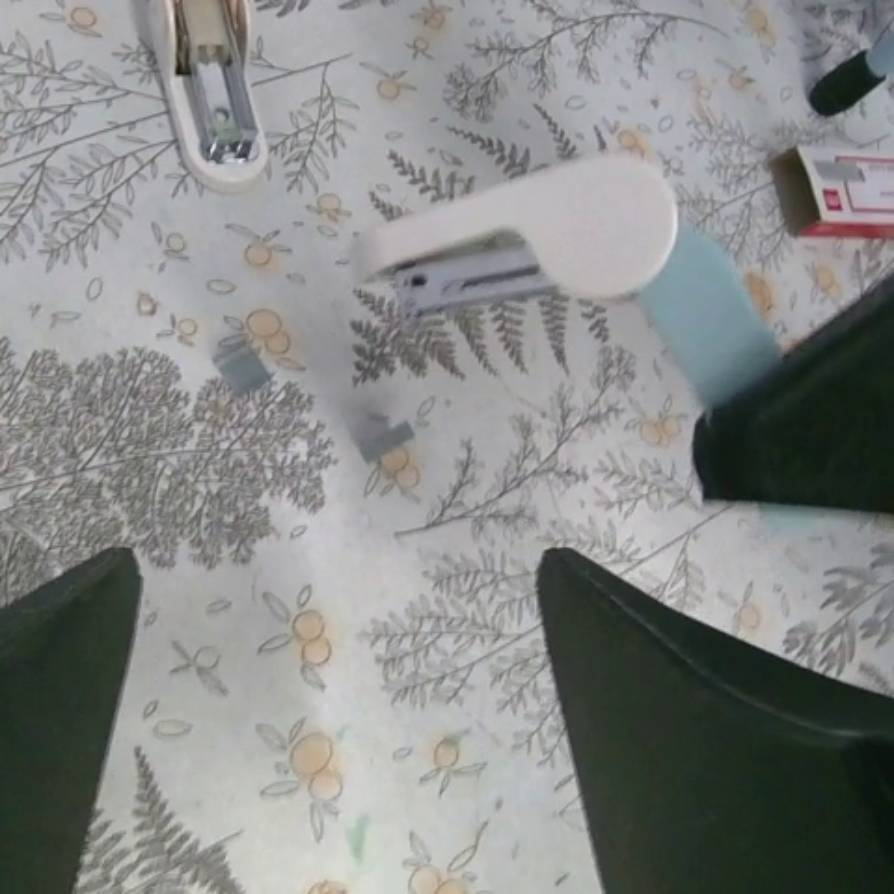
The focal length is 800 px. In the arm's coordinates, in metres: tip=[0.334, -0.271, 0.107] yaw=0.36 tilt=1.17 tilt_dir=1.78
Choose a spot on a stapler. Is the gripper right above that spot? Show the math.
Stapler: pixel (209, 88)
Going straight down, the gripper lands at: (236, 599)
Offset right in the image ≈ -0.019 m
Offset up in the image ≈ 0.160 m
Image right, in the arm's axes = (cos(yaw), sin(yaw)) = (cos(0.36), sin(0.36)) = (0.936, 0.352)
Image up, in the arm's axes = (-sin(yaw), cos(yaw)) = (-0.352, 0.936)
Move = offset right × image right + offset up × image up = -0.019 × (0.936, 0.352) + 0.160 × (-0.352, 0.936) = (-0.074, 0.143) m
Target = tip + move = (0.334, -0.271) + (-0.074, 0.143) = (0.260, -0.128) m
Distance to move = √((-0.074)² + 0.143²) = 0.161 m
Lined up (within 0.02 m)? 0.161 ≥ 0.02, so no
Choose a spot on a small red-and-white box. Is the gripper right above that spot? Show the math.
Small red-and-white box: pixel (846, 187)
Going straight down, the gripper lands at: (236, 599)
Offset right in the image ≈ 0.255 m
Offset up in the image ≈ 0.183 m
Image right, in the arm's axes = (cos(yaw), sin(yaw)) = (cos(0.36), sin(0.36)) = (0.936, 0.352)
Image up, in the arm's axes = (-sin(yaw), cos(yaw)) = (-0.352, 0.936)
Move = offset right × image right + offset up × image up = 0.255 × (0.936, 0.352) + 0.183 × (-0.352, 0.936) = (0.174, 0.261) m
Target = tip + move = (0.334, -0.271) + (0.174, 0.261) = (0.508, -0.010) m
Distance to move = √(0.174² + 0.261²) = 0.314 m
Lined up (within 0.02 m)? 0.314 ≥ 0.02, so no
